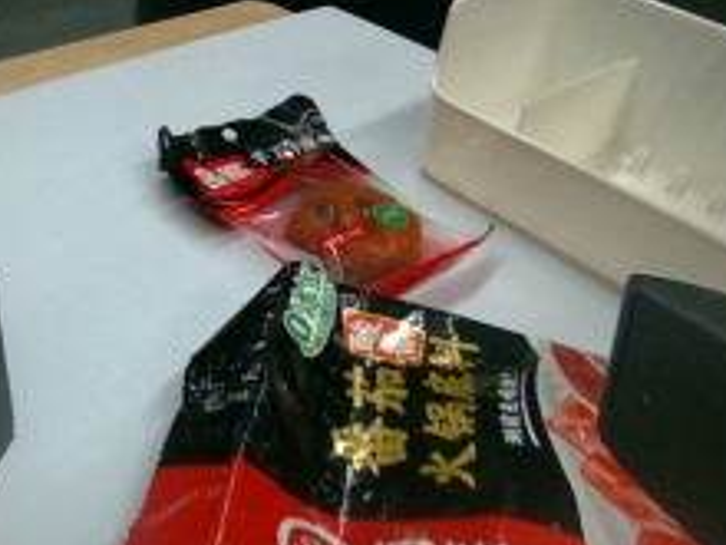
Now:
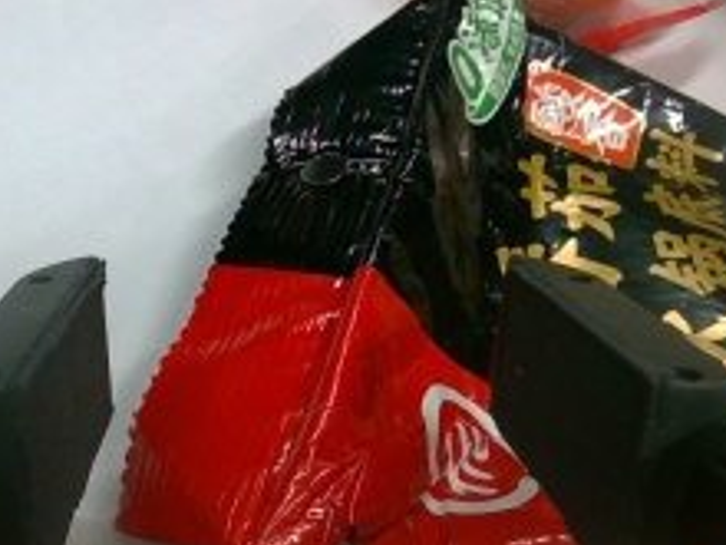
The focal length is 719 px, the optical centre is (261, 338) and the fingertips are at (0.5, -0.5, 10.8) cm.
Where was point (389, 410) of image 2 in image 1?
[256, 535]
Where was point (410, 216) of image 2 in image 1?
[265, 423]
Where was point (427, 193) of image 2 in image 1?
[276, 406]
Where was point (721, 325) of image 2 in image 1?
[462, 456]
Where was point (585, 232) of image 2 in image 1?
[387, 412]
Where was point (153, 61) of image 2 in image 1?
[110, 345]
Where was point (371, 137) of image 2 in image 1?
[241, 378]
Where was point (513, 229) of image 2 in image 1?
[339, 417]
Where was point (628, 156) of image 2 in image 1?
[416, 357]
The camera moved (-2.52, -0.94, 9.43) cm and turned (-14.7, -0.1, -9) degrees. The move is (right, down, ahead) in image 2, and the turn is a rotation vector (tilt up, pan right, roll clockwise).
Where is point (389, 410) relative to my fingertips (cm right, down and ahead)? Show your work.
In image 1: (256, 535)
Lens distortion: small
Corrected for the turn = (256, 535) rotated by (14.7, 0.1, 9) degrees = (242, 344)
Shift in x = 242 - 389 = -147 px
Pixels from centre = 242 - 261 = -19 px
Depth = (focal length * move right - pixels from centre * move ahead) / shift = (719 * (-2.52) - (-19) * 9.43) / (-147) = (-1811.88 - (-179.17)) / (-147) = -1632.71 / (-147) = 11.1 cm
Right of the camera = (x - centre x) * depth / focal length = (389 - 261) * 11.1 / 719 = 2.0 cm
Down from the camera = (y - centre y) * depth / focal length = (410 - 338) * 11.1 / 719 = 1.1 cm
Offset = (right, down, depth) - fingertips = (2.0, 1.1, 11.1) - (0.5, -0.5, 10.8) = (1.5, 1.6, 0.3) cm
Would the fingertips close on that exact spot? maybe
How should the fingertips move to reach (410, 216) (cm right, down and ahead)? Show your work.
In image 1: (265, 423)
Lens distortion: small
Corrected for the turn = (265, 423) rotated by (14.7, 0.1, 9) degrees = (267, 238)
Shift in x = 267 - 410 = -143 px
Pixels from centre = 267 - 261 = 6 px
Depth = (focal length * move right - pixels from centre * move ahead) / shift = (719 * (-2.52) - 6 * 9.43) / (-143) = (-1811.88 - 56.58) / (-143) = -1868.46 / (-143) = 13.1 cm
Right of the camera = (x - centre x) * depth / focal length = (410 - 261) * 13.1 / 719 = 2.7 cm
Down from the camera = (y - centre y) * depth / focal length = (216 - 338) * 13.1 / 719 = -2.2 cm
Offset = (right, down, depth) - fingertips = (2.7, -2.2, 13.1) - (0.5, -0.5, 10.8) = (2.2, -1.7, 2.3) cm
Would the fingertips close on that exact spot? no
